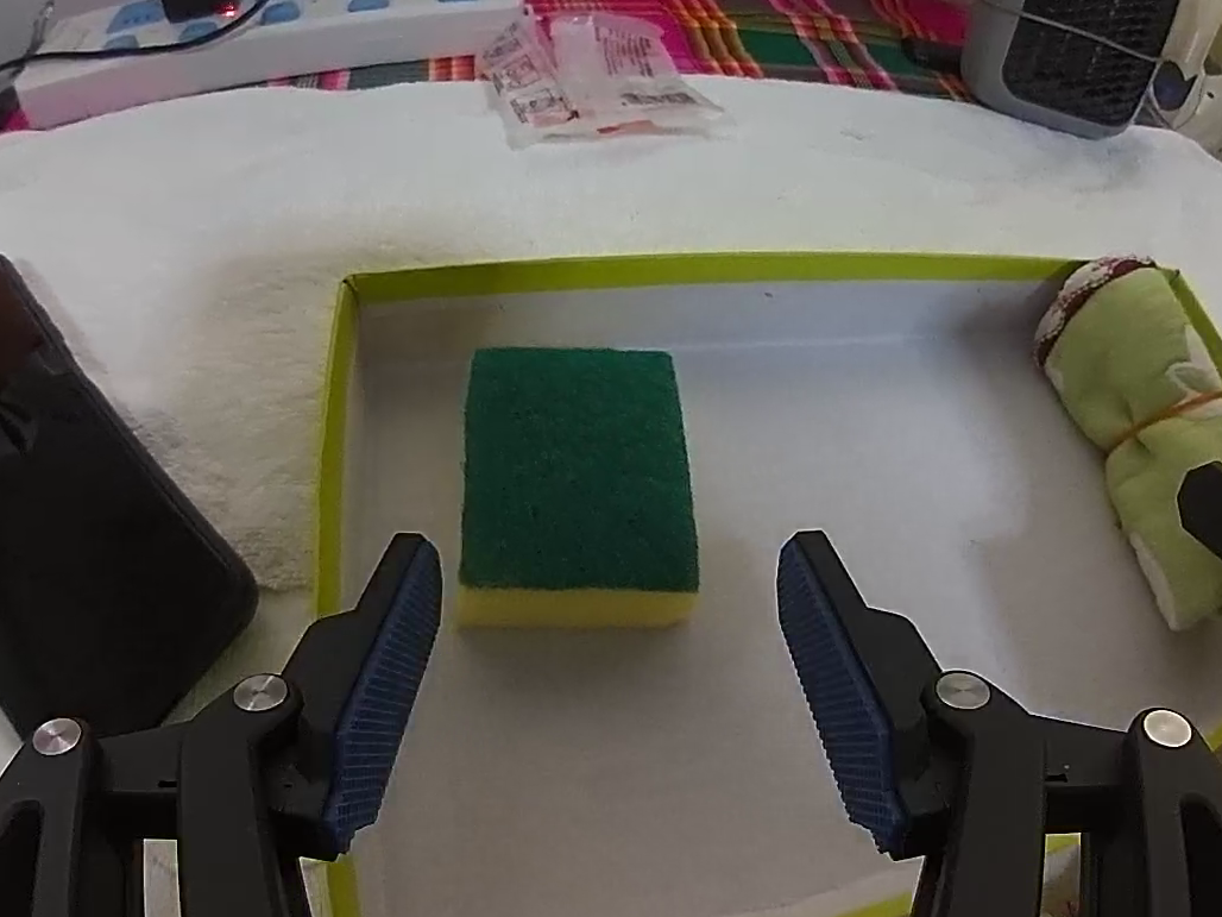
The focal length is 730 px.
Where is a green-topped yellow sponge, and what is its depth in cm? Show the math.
Location: (573, 485)
Endpoints: (578, 347), (578, 628)
Size in the image = 628 - 347 = 281 px
True size ≈ 6.0 cm
Depth = focal length * true size / size in the image = 730 * 6.0 / 281 = 15.6 cm
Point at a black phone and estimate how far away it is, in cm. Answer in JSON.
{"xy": [38, 503], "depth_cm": 14.1}
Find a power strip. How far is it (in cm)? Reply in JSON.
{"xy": [276, 27], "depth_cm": 27.5}
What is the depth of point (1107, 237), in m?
0.272
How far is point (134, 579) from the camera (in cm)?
13.6
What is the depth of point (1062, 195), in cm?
28.7
